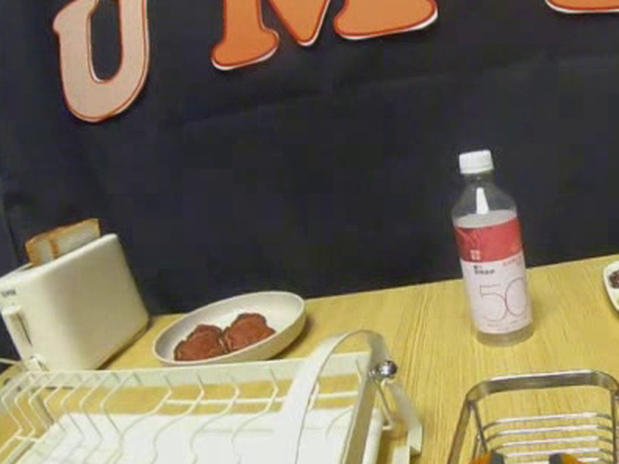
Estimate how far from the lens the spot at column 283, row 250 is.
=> The depth of the spot at column 283, row 250 is 762 mm.
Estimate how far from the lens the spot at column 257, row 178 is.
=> The depth of the spot at column 257, row 178 is 747 mm.
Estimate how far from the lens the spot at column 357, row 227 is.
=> The depth of the spot at column 357, row 227 is 714 mm.
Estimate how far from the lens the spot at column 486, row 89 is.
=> The depth of the spot at column 486, row 89 is 609 mm.
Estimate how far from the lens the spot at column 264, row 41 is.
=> The depth of the spot at column 264, row 41 is 690 mm.
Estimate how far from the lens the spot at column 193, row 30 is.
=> The depth of the spot at column 193, row 30 is 726 mm.
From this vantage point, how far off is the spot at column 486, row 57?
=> The spot at column 486, row 57 sits 597 mm from the camera.
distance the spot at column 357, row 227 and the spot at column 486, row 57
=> The straight-line distance between the spot at column 357, row 227 and the spot at column 486, row 57 is 315 mm.
